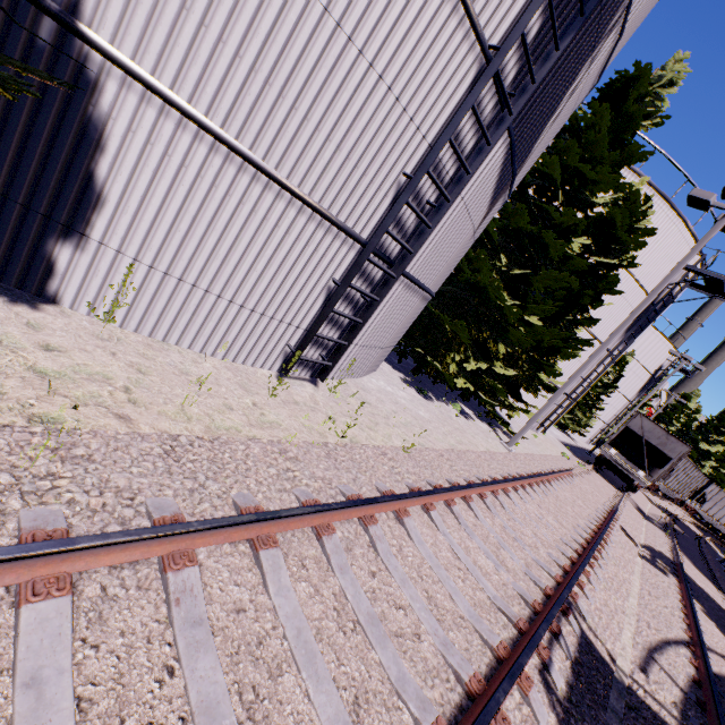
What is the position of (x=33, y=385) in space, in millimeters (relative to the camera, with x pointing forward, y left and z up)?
(3357, 3048, -215)

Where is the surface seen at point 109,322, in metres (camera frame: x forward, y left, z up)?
(4.50, 3.15, 0.50)

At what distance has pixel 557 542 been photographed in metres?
8.02

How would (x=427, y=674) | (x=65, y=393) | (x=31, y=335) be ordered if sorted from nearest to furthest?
(x=427, y=674), (x=65, y=393), (x=31, y=335)

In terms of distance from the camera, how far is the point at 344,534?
4.05 meters

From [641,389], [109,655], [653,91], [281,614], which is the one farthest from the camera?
[641,389]

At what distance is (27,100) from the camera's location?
3.54 metres

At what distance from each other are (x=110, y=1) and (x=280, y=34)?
5.16 ft

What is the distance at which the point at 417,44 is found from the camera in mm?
4574

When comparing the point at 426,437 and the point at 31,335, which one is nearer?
the point at 31,335

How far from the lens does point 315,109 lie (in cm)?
447

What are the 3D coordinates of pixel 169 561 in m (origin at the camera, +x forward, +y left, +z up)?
(2.56, 1.37, -1.41)

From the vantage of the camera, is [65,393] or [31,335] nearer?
[65,393]

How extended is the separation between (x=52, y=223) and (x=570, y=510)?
13295mm

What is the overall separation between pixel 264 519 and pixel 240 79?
4593 mm

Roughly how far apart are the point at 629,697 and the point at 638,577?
6.60 meters

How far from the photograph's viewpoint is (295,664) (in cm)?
262

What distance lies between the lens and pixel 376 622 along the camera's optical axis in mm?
3320

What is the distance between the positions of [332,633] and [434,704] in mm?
1047

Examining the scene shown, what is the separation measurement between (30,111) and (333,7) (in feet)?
10.9

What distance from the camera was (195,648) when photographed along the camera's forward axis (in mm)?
2309

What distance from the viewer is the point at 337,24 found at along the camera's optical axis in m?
4.09
